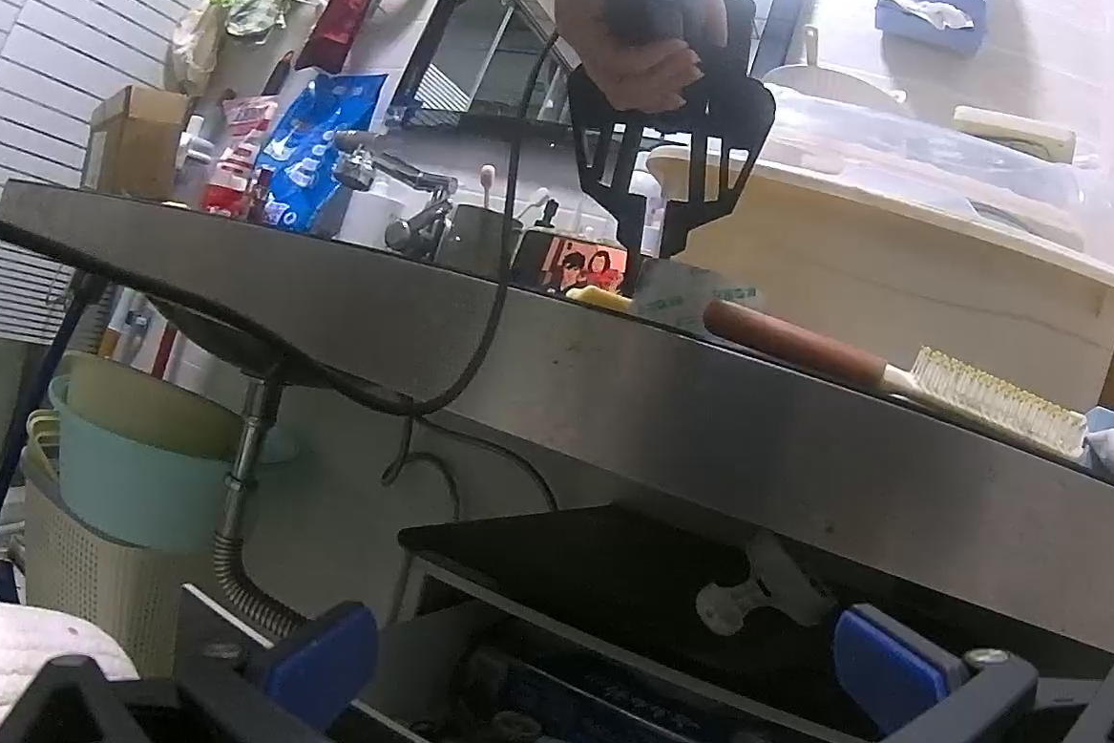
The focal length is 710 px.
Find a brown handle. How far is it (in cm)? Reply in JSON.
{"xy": [743, 325], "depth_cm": 36.3}
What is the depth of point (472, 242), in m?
0.877
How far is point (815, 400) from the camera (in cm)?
30.6
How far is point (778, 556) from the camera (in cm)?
53.8
